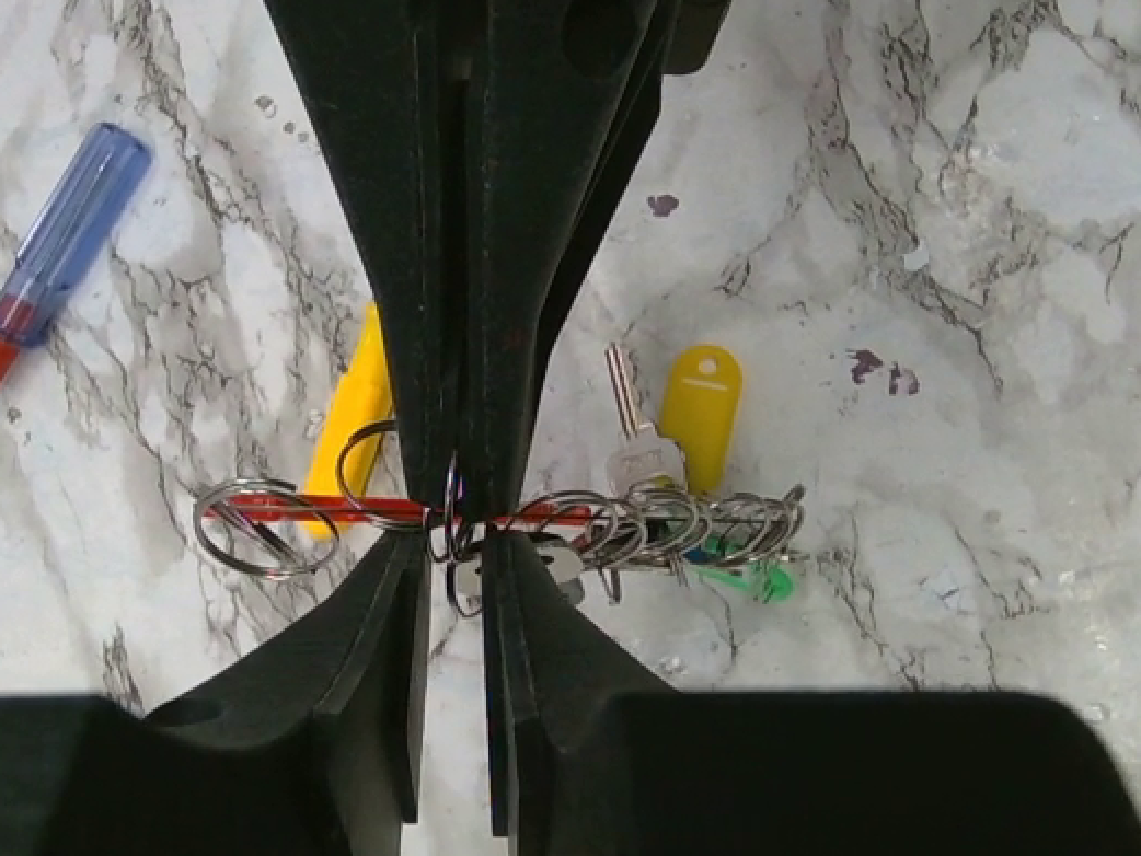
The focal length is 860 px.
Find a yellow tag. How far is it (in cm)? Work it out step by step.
Pixel: (704, 379)
Endpoints: (685, 471), (713, 347)
Span in pixels = √((713 - 685)² + (471 - 347)²) = 127 px
Real span ≈ 3.9 cm
Distance from the camera = focal length · real span / span in pixels = 860 · 3.9 / 127 = 26.4 cm
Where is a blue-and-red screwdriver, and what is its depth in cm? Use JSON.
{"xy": [62, 244], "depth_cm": 33.8}
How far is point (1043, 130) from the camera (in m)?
0.239
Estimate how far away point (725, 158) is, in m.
0.267
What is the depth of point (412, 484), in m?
0.137
